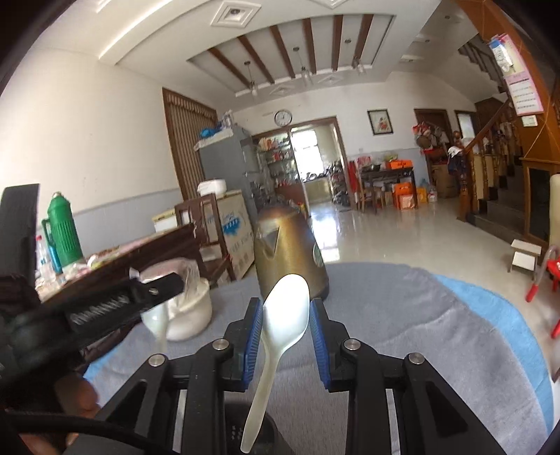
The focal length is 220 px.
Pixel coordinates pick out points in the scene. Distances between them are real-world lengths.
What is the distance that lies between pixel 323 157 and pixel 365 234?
2220 mm

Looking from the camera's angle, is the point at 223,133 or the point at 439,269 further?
the point at 223,133

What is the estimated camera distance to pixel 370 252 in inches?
76.86

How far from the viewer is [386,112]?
3198 millimetres

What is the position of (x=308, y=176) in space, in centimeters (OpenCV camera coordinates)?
(51.7, -138.5, 414.0)

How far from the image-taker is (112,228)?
124.9 centimetres

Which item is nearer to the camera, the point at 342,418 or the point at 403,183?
the point at 342,418

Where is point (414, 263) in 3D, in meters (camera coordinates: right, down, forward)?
(1.087, 0.138, 1.544)

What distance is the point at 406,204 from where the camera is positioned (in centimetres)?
317.9

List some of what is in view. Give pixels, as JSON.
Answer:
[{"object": "dark cup", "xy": [269, 437]}]

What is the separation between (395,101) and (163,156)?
4.08 meters

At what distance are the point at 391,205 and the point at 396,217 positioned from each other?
875 mm

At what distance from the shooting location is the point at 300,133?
3.84 m

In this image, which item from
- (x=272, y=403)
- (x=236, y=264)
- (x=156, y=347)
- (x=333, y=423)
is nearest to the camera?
(x=333, y=423)

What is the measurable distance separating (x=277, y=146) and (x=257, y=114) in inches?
31.66

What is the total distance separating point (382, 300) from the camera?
37.6cm

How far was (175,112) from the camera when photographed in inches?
80.14

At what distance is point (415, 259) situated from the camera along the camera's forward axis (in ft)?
5.16
